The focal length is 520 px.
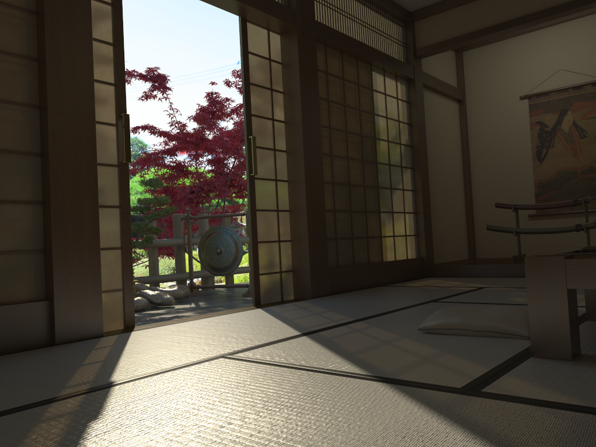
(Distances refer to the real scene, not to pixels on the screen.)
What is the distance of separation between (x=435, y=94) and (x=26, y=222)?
201 inches

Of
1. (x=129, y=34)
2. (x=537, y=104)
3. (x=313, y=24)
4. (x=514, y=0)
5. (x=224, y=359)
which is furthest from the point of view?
(x=129, y=34)

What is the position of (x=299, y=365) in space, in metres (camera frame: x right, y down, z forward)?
(0.01, 0.51, 1.88)

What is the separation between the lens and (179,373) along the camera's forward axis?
1.85m

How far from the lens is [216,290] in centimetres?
684

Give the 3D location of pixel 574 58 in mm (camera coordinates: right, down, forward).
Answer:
(3236, -1935, 6055)

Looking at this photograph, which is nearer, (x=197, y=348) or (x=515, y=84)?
(x=197, y=348)

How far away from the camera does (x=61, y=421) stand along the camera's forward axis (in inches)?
54.1

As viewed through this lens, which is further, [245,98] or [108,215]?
[245,98]

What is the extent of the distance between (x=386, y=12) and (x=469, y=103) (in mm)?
1964

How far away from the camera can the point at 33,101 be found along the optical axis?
2682 millimetres

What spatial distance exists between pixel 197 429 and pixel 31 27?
2.39 metres

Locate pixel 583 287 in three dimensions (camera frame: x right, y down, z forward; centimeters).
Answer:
(94, 21, 170)

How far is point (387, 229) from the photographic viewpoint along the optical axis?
5.31m

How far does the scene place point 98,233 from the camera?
2809 mm

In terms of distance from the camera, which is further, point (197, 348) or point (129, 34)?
point (129, 34)

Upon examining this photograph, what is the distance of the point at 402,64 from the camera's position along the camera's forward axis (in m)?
5.61

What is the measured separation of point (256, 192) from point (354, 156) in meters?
1.30

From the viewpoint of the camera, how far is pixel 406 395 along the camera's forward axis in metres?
1.44

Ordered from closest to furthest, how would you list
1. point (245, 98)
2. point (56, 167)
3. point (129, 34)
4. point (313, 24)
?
point (56, 167)
point (245, 98)
point (313, 24)
point (129, 34)

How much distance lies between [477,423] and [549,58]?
20.3ft

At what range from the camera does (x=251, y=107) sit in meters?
4.07

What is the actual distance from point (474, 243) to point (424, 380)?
555cm
